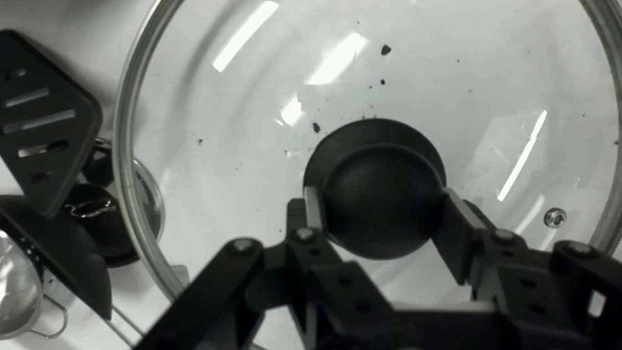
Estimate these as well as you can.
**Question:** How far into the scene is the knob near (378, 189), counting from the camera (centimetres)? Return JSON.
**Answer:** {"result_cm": 16.2}

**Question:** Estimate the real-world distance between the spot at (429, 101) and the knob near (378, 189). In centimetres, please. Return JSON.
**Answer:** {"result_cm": 10.9}

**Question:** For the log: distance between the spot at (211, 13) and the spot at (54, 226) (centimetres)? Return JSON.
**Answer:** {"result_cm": 16.0}

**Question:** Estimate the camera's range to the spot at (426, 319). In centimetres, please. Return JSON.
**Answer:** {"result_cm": 9.5}

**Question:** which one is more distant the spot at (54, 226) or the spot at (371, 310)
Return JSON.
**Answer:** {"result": "spot at (54, 226)"}

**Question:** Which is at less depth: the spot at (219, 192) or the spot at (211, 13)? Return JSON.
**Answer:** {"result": "spot at (211, 13)"}

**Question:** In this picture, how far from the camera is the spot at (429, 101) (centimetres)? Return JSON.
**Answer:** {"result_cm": 24.8}

